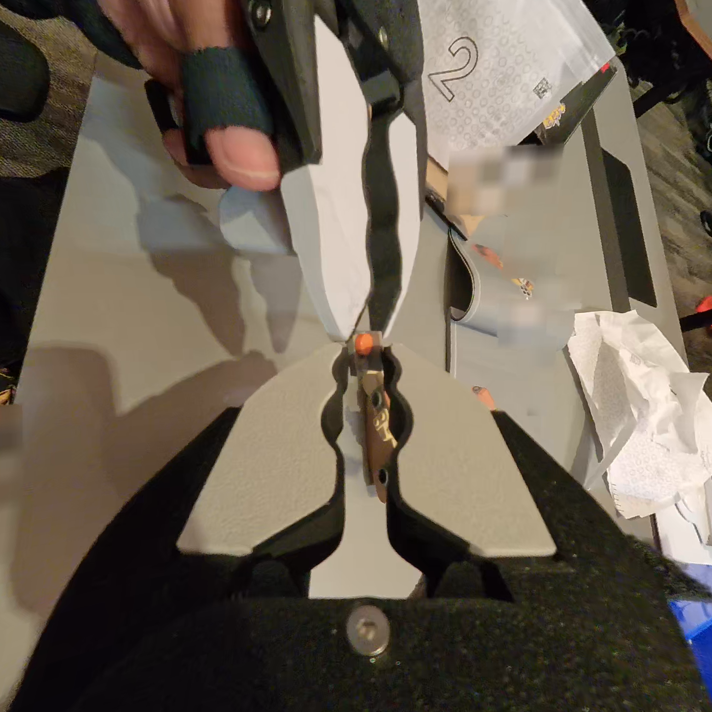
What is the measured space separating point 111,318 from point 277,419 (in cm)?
17.3

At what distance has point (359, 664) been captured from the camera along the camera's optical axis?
4.4 centimetres

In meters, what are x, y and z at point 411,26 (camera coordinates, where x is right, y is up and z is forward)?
(0.023, 0.130, 0.156)

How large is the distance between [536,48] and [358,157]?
0.905ft

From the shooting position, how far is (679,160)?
130.25 inches

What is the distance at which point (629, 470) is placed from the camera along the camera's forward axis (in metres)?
0.38

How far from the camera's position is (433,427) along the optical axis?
0.09 meters

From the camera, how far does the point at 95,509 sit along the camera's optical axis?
0.18 meters

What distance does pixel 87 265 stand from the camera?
0.21 m

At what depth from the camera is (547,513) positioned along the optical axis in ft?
0.22

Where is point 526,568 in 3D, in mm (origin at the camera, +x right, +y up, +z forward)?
(28, -36, 58)

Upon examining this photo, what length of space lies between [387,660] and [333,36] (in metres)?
0.15

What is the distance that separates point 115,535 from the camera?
0.211ft

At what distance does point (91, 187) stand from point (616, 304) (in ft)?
1.87

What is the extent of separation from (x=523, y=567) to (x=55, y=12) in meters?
0.29

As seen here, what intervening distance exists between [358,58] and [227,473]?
148 mm

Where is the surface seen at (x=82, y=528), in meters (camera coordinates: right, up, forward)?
(-0.134, -0.086, 0.181)

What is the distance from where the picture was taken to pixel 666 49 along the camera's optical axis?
2.03m
